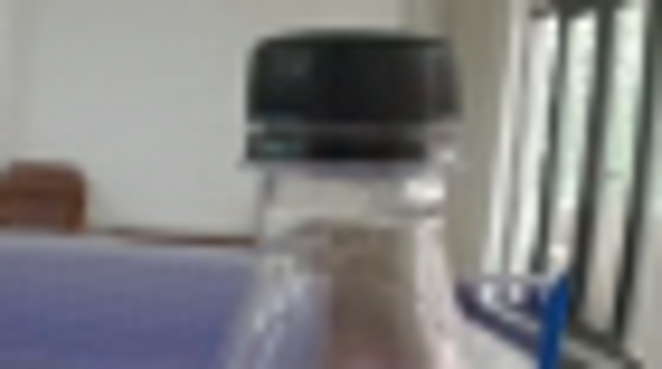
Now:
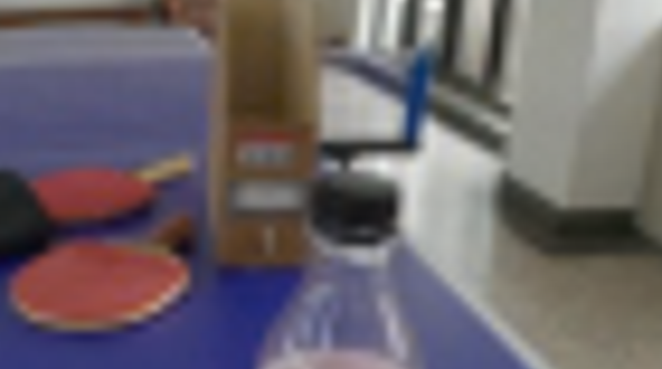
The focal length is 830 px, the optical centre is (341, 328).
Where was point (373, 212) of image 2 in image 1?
moved
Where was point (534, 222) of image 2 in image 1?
out of view
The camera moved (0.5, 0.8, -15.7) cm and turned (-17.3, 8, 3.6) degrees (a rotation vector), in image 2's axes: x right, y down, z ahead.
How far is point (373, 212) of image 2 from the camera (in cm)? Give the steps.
Match in image 1: it moved, so can't triangulate
Depth ≈ 28.8 cm
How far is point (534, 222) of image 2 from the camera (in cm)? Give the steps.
Match in image 1: out of view, so can't triangulate
Depth ≈ 335.5 cm
